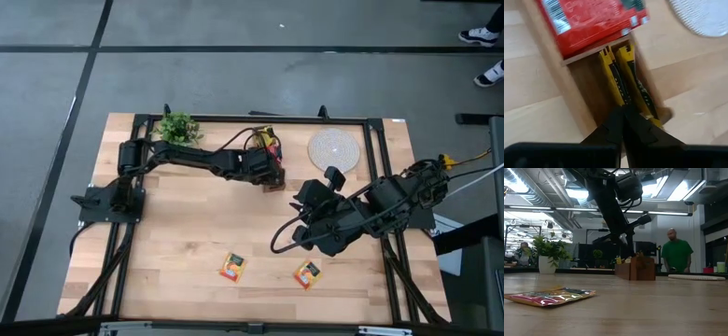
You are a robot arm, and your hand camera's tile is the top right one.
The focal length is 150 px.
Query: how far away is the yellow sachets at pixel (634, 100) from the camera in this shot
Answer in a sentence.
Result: The yellow sachets at pixel (634, 100) lies at roughly 14.4 centimeters from the camera.
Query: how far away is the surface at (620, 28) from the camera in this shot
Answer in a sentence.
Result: The surface at (620, 28) lies at roughly 12.5 centimeters from the camera.
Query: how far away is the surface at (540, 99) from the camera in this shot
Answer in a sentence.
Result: The surface at (540, 99) lies at roughly 14.5 centimeters from the camera.
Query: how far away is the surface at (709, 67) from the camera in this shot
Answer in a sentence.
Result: The surface at (709, 67) lies at roughly 27.3 centimeters from the camera.
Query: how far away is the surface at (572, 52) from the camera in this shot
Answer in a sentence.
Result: The surface at (572, 52) lies at roughly 12.5 centimeters from the camera.
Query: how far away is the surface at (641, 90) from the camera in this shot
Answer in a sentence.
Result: The surface at (641, 90) lies at roughly 13.5 centimeters from the camera.
